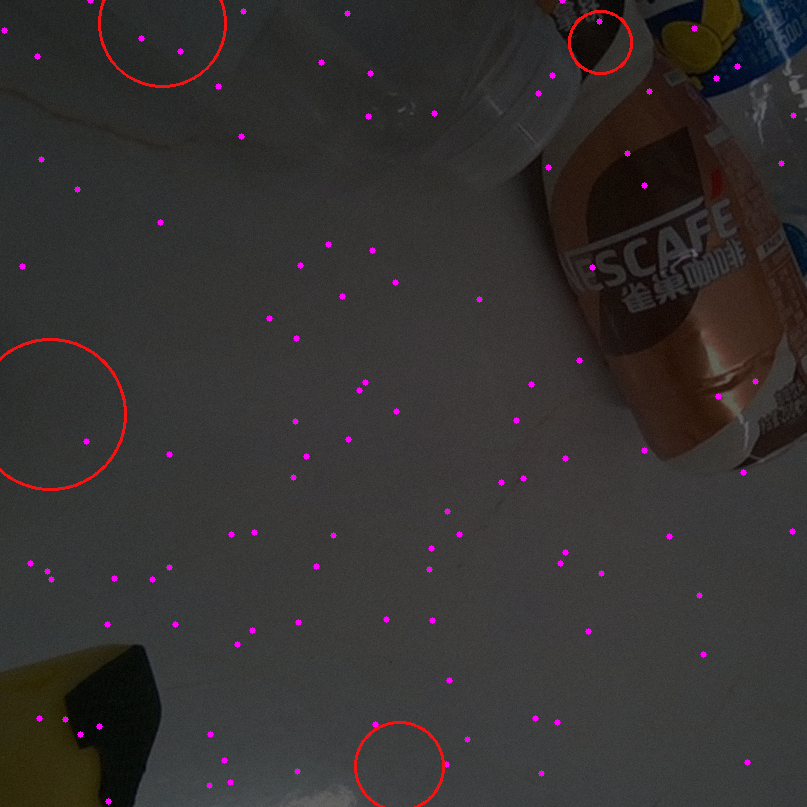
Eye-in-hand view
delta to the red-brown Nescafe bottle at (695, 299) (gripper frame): 0.051 m to the right, 0.024 m up, 0.101 m forward
